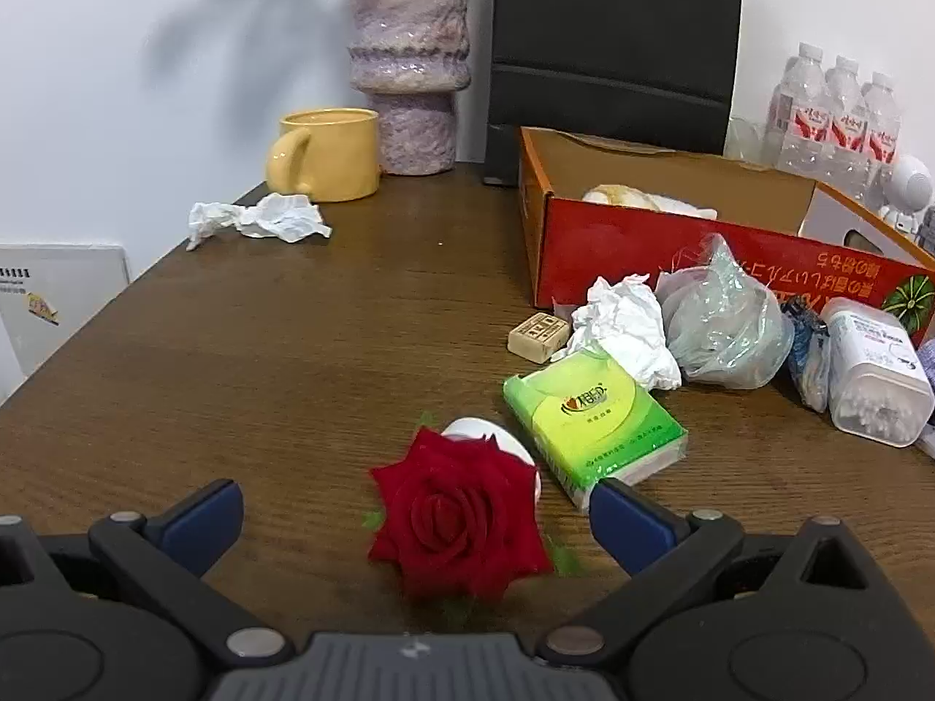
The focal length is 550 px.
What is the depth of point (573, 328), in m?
0.283
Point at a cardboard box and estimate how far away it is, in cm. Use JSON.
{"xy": [775, 204], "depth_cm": 46.5}
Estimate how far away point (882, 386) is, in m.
0.204
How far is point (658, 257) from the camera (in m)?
0.291
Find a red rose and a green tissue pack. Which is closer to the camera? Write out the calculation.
Red rose: pixel (458, 530), depth ≈ 15.0 cm
Green tissue pack: pixel (592, 421), depth ≈ 20.4 cm
Compare the depths: 15.0 < 20.4
Closer to the camera: red rose
